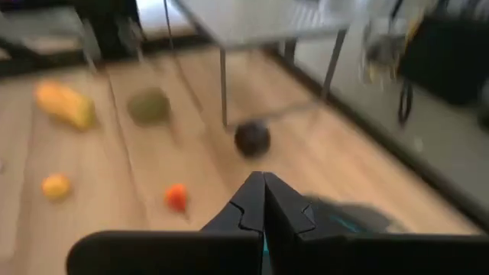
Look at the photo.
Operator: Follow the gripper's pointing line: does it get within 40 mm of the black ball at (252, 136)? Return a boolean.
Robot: false
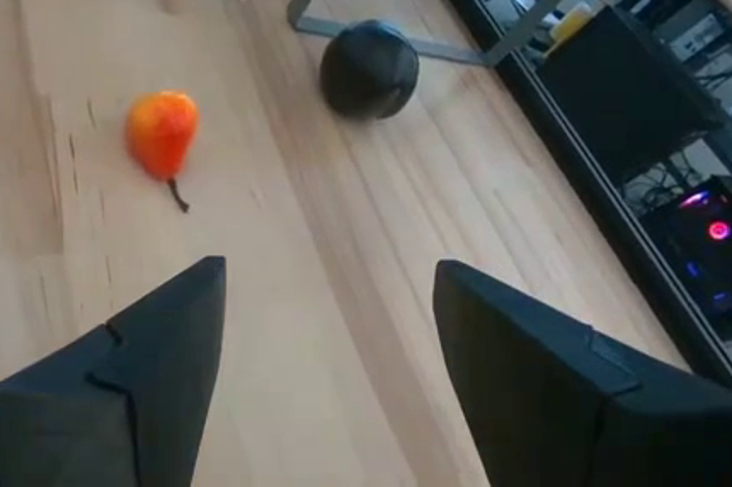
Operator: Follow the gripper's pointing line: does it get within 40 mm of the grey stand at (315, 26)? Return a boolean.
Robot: true
